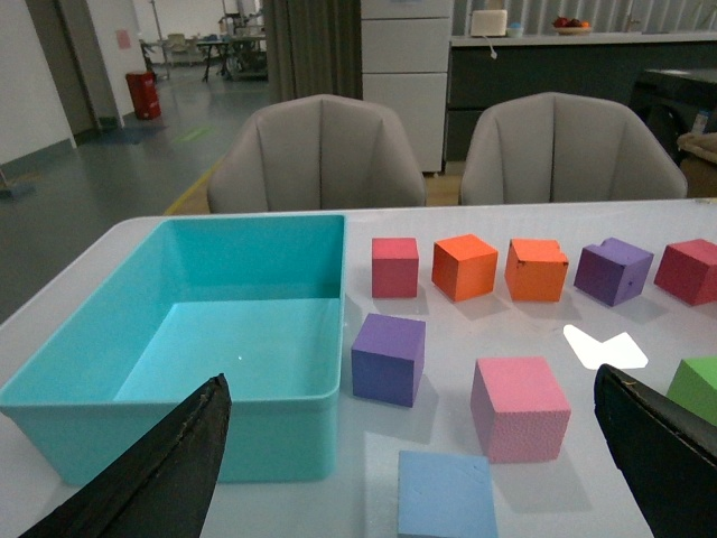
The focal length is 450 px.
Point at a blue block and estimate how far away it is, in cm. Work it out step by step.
Pixel: (444, 488)
Edges: (399, 494), (492, 494)
Apparent size = 492 - 399 = 93 px
Real size: about 5.8 cm
Distance = focal length * real size / apparent size = 450 * 5.8 / 93 = 28.1 cm
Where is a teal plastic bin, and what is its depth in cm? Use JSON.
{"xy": [235, 297], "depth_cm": 59.9}
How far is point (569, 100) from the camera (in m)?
1.032
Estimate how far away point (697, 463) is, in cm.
7.3
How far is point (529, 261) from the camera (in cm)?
54.1
